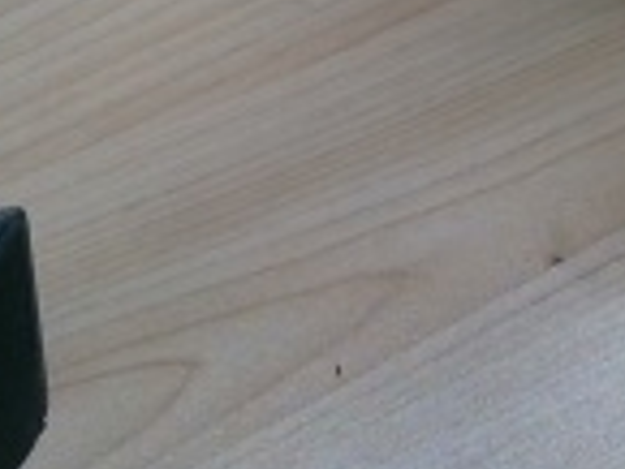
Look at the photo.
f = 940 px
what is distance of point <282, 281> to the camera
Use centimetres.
17.5 centimetres
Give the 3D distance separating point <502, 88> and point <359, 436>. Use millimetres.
78 millimetres
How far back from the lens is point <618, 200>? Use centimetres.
17.5 centimetres
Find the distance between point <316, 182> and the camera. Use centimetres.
18.5 centimetres
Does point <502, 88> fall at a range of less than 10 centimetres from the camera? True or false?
False
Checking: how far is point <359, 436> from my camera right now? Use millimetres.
159 millimetres
